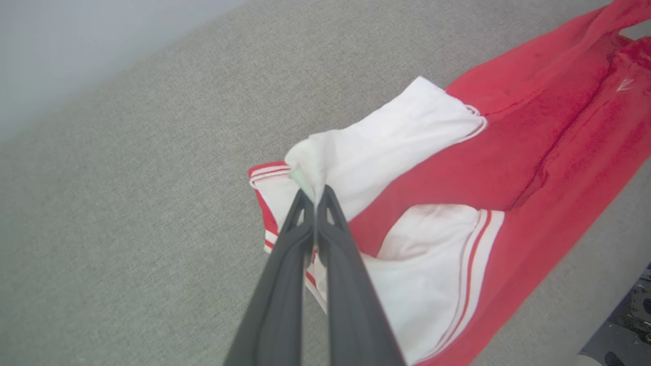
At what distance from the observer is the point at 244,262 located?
0.20m

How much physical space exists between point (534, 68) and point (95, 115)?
0.45 metres

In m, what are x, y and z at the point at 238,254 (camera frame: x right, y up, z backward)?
(-0.071, -0.066, -0.202)

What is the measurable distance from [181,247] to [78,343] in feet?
0.37

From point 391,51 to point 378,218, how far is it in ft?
0.60

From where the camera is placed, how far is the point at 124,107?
0.879 feet

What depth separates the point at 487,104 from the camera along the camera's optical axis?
0.637 feet

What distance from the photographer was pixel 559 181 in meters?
0.21

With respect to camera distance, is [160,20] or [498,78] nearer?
[498,78]

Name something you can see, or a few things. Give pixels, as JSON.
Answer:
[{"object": "white sleeve", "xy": [387, 143]}]

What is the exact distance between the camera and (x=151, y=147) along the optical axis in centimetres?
24.3

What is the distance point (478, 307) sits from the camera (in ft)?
0.58

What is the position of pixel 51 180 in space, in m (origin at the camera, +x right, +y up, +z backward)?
(-0.280, -0.006, -0.239)

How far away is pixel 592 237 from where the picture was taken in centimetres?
21.6

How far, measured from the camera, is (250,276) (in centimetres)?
19.7

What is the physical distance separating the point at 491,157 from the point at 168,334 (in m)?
0.31

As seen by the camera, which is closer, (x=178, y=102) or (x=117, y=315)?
(x=117, y=315)

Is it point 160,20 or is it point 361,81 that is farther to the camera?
point 160,20
